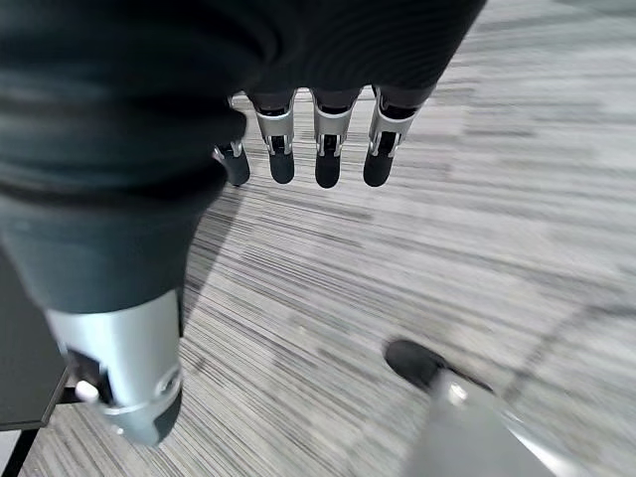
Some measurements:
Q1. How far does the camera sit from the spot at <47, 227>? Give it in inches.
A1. I'd say 2.2 in.

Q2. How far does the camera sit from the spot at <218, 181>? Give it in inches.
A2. I'd say 3.0 in.

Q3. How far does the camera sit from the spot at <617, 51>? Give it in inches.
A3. I'd say 22.0 in.

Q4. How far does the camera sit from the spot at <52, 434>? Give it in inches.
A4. I'd say 40.6 in.

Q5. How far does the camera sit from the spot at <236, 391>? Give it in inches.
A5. I'd say 28.6 in.

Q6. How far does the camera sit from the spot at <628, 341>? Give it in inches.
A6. I'd say 17.3 in.

